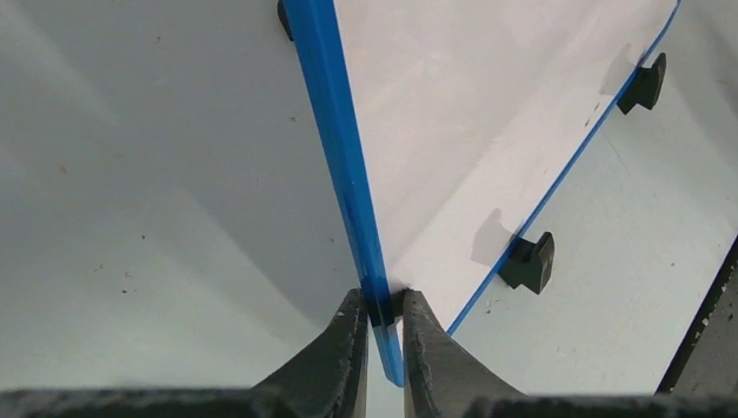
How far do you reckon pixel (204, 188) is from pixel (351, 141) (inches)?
4.5 in
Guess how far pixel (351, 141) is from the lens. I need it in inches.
3.8 in or so.
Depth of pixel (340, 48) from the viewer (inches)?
It's roughly 3.3 in from the lens.
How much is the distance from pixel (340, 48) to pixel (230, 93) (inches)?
Looks like 5.3 in.
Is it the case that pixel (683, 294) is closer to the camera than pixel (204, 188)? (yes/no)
No.
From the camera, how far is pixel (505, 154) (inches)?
6.9 in from the camera.
